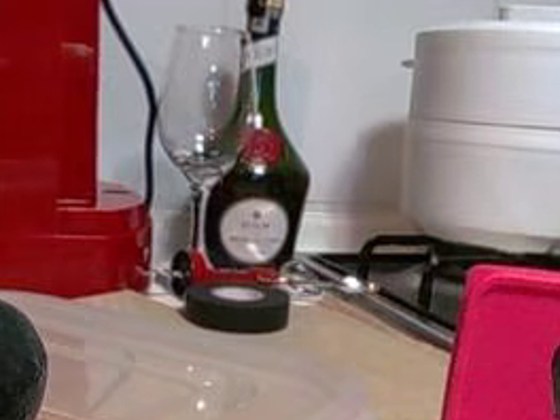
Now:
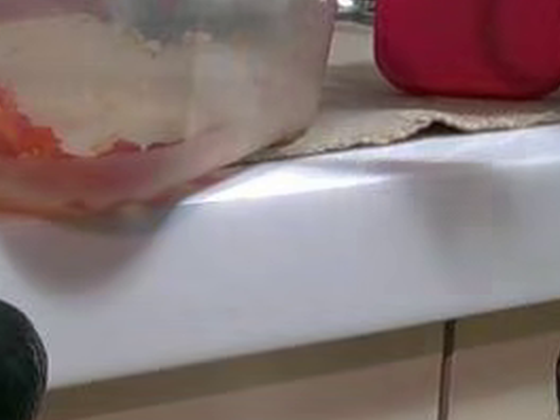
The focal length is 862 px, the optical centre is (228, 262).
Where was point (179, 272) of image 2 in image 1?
out of view
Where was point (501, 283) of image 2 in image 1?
out of view
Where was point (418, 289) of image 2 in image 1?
out of view
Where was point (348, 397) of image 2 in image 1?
out of view
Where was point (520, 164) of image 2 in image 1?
out of view
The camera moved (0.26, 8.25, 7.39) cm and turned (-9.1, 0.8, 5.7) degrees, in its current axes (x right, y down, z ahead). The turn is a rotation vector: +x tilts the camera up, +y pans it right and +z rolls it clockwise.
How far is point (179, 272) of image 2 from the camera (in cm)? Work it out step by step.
Match in image 1: out of view, so can't triangulate
Depth by eye: about 17.6 cm
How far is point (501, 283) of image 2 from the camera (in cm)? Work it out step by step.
Match in image 1: out of view, so can't triangulate
Depth by eye: about 21.1 cm
